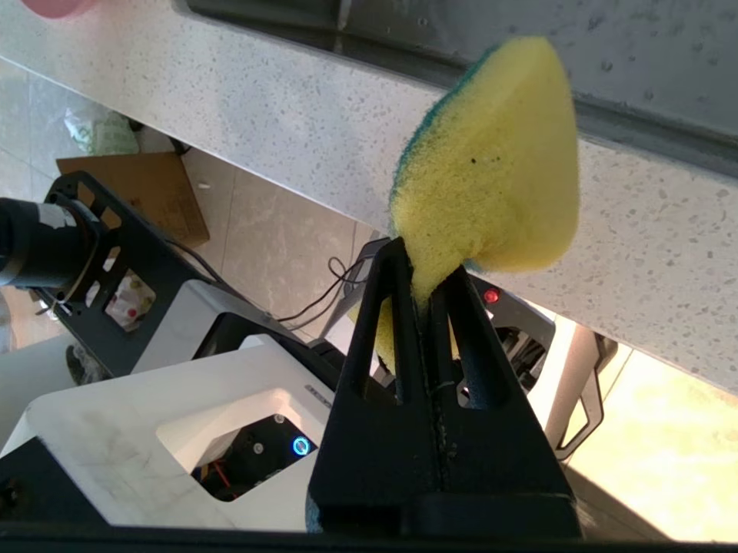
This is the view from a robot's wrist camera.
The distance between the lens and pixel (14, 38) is 0.519 m.
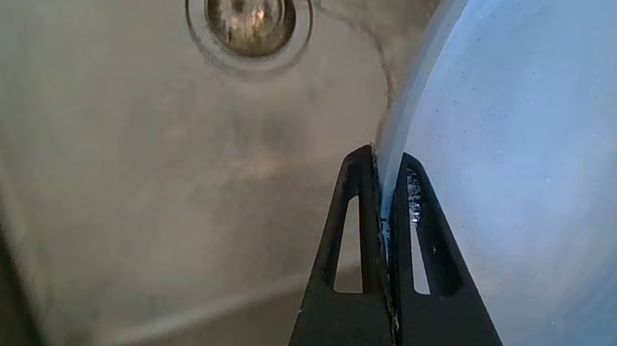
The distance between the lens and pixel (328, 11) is 0.440 m.
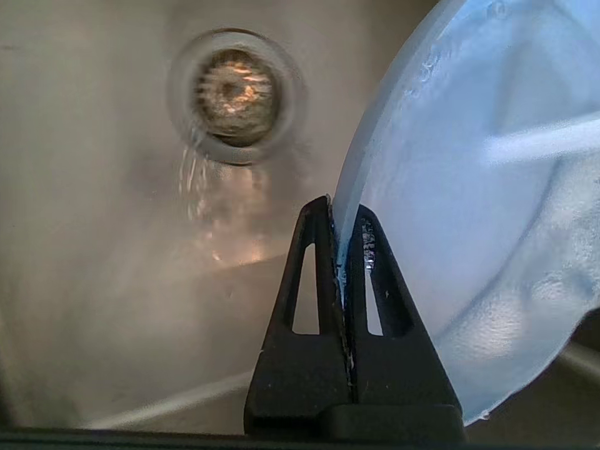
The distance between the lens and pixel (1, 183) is 0.307 m.
